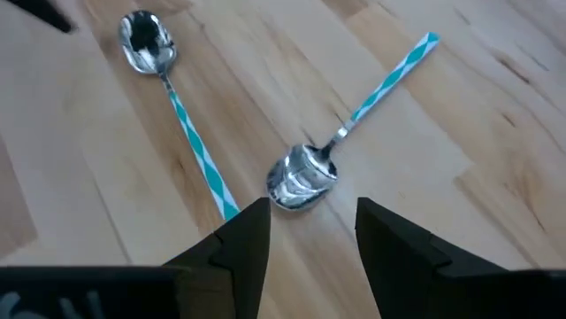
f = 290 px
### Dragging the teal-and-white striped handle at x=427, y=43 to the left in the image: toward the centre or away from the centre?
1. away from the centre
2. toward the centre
2. toward the centre

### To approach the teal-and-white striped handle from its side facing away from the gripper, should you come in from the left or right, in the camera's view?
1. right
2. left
1. right

